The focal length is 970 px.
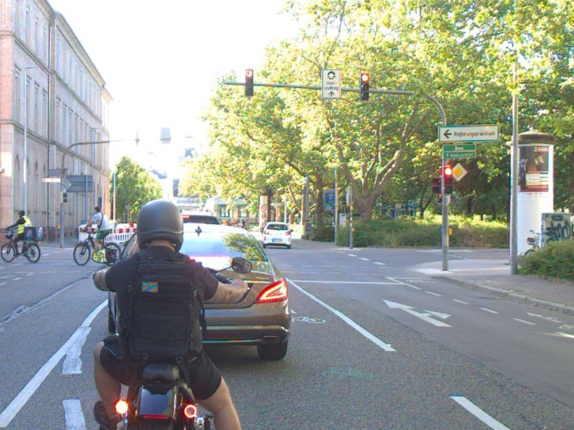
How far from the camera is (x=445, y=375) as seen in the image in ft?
32.3

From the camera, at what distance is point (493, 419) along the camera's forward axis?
781cm

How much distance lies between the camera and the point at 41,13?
184 feet

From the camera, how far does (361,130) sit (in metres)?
54.9

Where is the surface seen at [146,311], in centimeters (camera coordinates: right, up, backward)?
(-70, -46, -483)

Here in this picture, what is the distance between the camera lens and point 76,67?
236 feet

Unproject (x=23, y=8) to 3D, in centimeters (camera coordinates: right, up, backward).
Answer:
(-1379, 1031, -5009)

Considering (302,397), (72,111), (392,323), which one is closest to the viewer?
(302,397)

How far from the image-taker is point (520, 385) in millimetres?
9550

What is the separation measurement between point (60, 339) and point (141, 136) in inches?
1581

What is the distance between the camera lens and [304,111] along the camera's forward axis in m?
60.1

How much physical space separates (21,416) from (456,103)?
45.7 meters

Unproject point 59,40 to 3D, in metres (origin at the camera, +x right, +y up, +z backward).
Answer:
(-14.69, 10.76, -61.96)

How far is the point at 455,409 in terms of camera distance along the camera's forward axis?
8.11m

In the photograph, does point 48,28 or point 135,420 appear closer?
point 135,420

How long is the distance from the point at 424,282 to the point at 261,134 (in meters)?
46.0

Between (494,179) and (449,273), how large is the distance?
36.0 metres

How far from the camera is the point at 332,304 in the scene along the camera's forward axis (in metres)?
17.8

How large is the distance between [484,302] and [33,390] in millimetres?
12760

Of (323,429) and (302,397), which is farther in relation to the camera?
(302,397)

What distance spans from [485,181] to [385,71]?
1715 cm

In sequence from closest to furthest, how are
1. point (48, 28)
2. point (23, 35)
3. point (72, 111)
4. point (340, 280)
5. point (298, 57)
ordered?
point (340, 280), point (23, 35), point (298, 57), point (48, 28), point (72, 111)

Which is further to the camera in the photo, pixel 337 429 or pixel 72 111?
pixel 72 111
